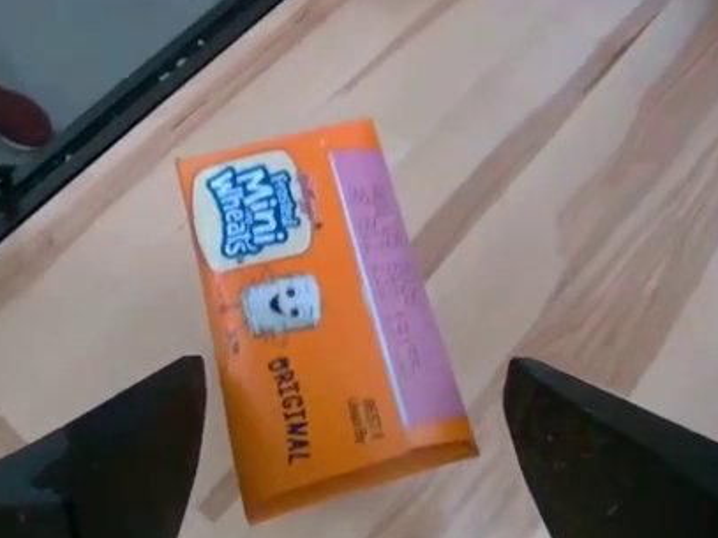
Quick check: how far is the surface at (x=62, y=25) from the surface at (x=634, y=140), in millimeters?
It's about 1364 mm.
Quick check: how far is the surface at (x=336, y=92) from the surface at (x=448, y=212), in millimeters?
It's about 77 mm.
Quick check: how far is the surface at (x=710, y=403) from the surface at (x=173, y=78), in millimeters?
It's about 266 mm.
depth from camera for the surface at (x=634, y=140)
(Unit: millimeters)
279 mm.
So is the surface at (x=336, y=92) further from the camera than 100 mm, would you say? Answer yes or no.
yes
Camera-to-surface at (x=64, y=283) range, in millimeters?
It's about 219 mm away.
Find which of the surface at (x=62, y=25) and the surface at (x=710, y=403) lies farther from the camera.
It would be the surface at (x=62, y=25).
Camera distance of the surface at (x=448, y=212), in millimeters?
It's roughly 253 mm from the lens.
